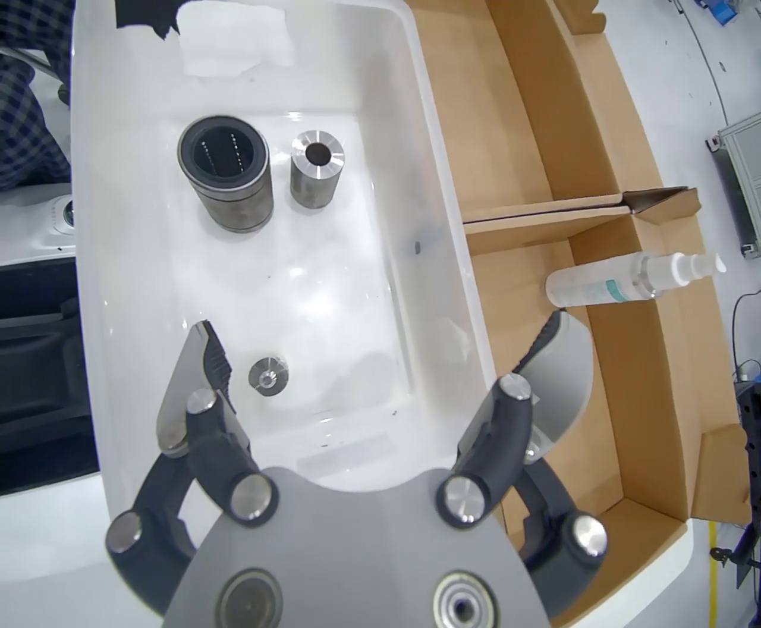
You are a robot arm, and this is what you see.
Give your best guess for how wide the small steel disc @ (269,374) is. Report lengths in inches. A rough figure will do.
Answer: Approximately 1 in.
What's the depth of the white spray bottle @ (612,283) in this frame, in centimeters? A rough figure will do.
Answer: Approximately 23 cm.
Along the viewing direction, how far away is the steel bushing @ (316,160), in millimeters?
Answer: Approximately 211 mm.
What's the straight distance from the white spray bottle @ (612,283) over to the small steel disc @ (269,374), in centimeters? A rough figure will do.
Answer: Approximately 29 cm.
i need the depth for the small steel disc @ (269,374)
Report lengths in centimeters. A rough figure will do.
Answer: Approximately 22 cm.
